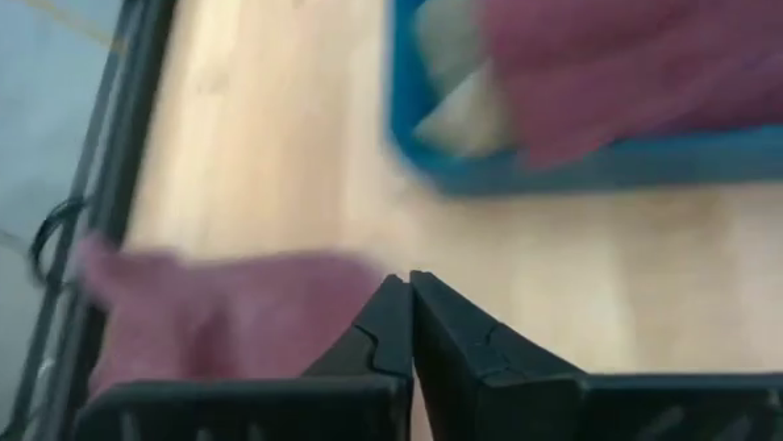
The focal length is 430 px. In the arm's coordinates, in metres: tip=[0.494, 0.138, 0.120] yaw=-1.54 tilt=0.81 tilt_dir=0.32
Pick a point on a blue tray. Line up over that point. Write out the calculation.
Blue tray: at (732, 157)
Spot straight below the gripper: (454, 337)
Gap right in the picture ~ 0.115 m
Gap up in the picture ~ 0.056 m
Picture right, in the arm's axes = (cos(yaw), sin(yaw)) = (cos(-1.54), sin(-1.54)) = (0.031, -1.000)
Picture up, in the arm's axes = (-sin(yaw), cos(yaw)) = (1.000, 0.031)
Move = gap right * picture right + gap up * picture up = 0.115 * (0.031, -1.000) + 0.056 * (1.000, 0.031) = (0.060, -0.113) m
New position = tip + move = (0.494, 0.138) + (0.060, -0.113) = (0.554, 0.025) m
Distance to move = sqrt(0.060**2 + (-0.113)**2) = 0.128 m
Lined up before the move (within 0.02 m)? 0.128 >= 0.02, so no
